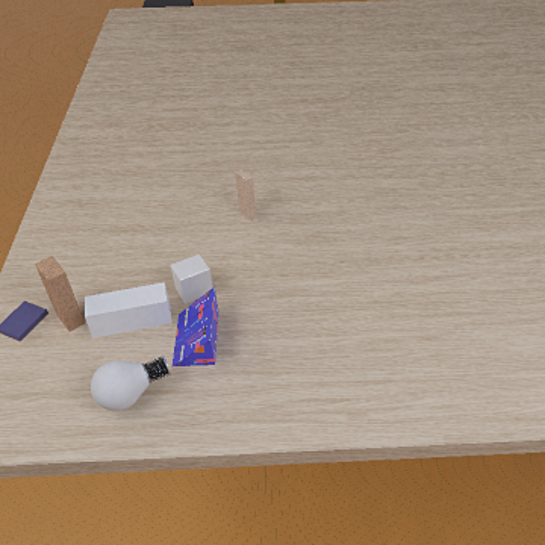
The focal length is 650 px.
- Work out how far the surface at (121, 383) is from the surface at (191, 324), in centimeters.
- 12.4 cm.
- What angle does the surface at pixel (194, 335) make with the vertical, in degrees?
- 47°.
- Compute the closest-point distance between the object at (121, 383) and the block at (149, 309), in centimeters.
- 7.4 cm.
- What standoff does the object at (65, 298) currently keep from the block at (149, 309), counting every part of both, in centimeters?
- 0.9 cm.
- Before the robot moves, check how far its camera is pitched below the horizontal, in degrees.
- 45°.
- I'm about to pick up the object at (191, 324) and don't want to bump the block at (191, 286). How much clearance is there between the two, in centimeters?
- 1.6 cm.
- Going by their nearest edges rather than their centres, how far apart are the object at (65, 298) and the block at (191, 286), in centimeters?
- 12.2 cm.
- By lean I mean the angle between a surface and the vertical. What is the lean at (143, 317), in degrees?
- 0°.
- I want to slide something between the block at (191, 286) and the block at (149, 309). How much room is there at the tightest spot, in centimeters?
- 1.7 cm.
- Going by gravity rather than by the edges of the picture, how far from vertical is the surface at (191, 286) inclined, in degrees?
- 0°.
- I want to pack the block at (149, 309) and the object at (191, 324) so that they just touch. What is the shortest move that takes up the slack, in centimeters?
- 0.7 cm.
